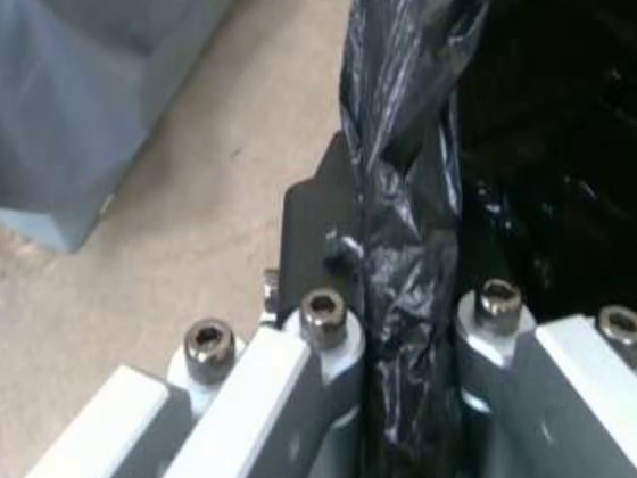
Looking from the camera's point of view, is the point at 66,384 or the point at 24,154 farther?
the point at 66,384

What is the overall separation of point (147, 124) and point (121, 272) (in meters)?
0.143

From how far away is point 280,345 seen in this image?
3.38 inches

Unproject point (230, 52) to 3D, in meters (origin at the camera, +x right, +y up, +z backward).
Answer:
(-0.114, 0.179, -0.707)

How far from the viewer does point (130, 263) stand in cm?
57.6

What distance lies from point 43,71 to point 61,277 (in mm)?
222

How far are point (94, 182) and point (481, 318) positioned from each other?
0.438 m

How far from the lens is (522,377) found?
3.50 inches

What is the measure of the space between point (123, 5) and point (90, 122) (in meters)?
0.082

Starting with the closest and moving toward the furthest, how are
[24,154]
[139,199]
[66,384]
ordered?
[24,154]
[66,384]
[139,199]

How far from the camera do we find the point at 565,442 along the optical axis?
8.0 cm

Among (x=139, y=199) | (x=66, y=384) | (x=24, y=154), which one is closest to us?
(x=24, y=154)

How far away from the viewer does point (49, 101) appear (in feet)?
1.373

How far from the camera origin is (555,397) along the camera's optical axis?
8.1 centimetres

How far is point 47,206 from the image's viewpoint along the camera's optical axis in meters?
0.469

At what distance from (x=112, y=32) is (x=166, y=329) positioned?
214mm

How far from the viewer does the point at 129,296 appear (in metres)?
0.559

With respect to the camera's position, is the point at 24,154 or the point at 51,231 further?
the point at 51,231

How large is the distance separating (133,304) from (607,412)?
20.88 inches

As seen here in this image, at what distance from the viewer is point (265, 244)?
572 mm

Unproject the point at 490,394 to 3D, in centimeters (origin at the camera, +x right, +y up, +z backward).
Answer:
(2.9, -1.9, -9.6)

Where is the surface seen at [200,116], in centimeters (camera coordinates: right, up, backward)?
(-14.2, 11.0, -66.1)
